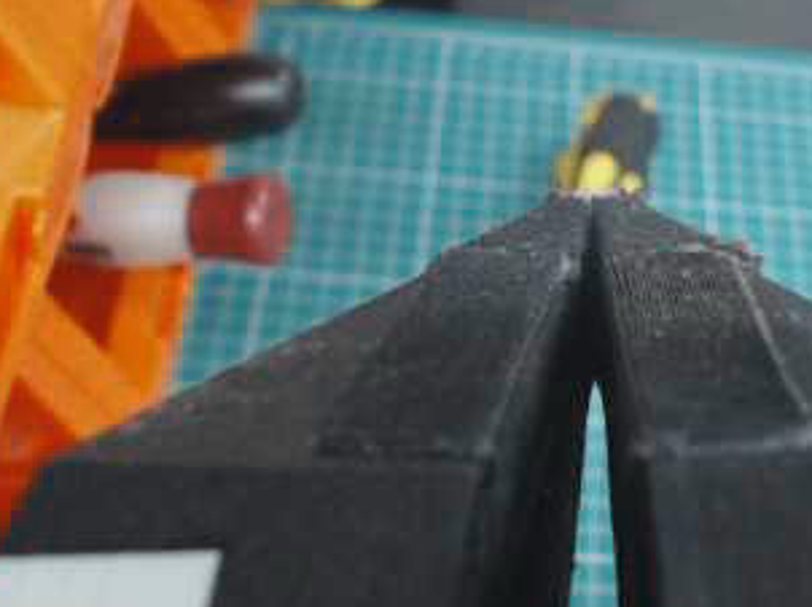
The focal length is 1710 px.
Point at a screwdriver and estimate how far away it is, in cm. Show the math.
Position in the image: (229, 98)
Opposite edges: (200, 60), (200, 141)
Size in pixels = 141 - 60 = 81 px
Actual size: about 1.7 cm
Depth = focal length * actual size / size in pixels = 1710 * 1.7 / 81 = 35.9 cm
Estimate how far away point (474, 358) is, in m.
0.10
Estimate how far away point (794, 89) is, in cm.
64.8
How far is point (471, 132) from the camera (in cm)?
60.4
